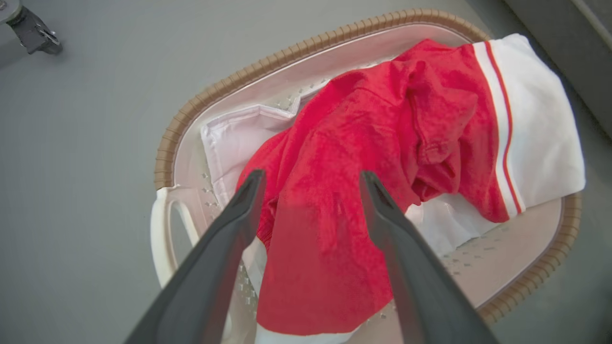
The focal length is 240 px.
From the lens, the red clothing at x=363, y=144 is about 0.169 meters away.
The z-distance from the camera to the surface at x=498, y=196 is 0.196 meters.
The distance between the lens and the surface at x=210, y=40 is 0.349 meters.
